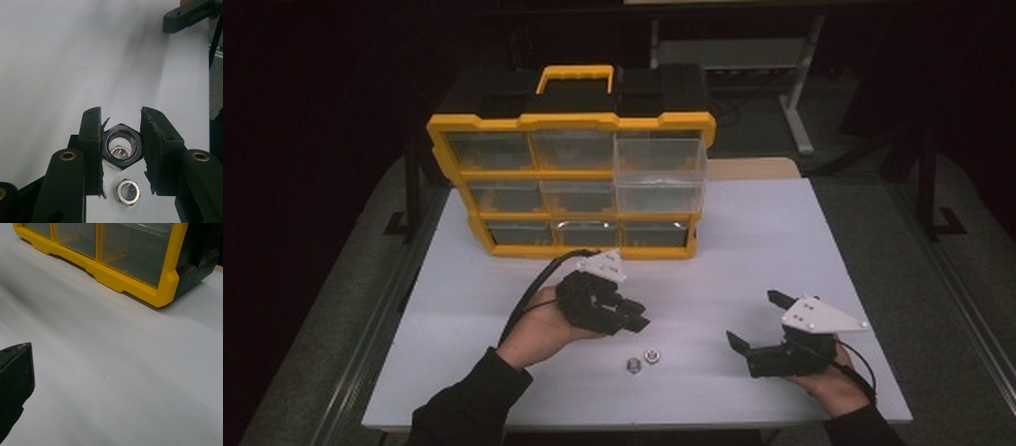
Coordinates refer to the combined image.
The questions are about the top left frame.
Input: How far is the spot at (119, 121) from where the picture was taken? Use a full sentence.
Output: The photo places the spot at (119, 121) at a depth of 8.8 in.
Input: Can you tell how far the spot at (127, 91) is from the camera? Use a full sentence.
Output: The spot at (127, 91) is at a depth of 9.7 in.
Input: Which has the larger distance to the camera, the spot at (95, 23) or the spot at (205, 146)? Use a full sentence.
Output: Comparing how far the spot at (95, 23) and the spot at (205, 146) are from the camera, the farther is the spot at (95, 23).
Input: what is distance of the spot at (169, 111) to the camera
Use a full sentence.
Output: The depth of the spot at (169, 111) is 9.6 in.
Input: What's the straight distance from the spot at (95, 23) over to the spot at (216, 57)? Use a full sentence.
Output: As the crow flies, the spot at (95, 23) to the spot at (216, 57) is 49.9 in.
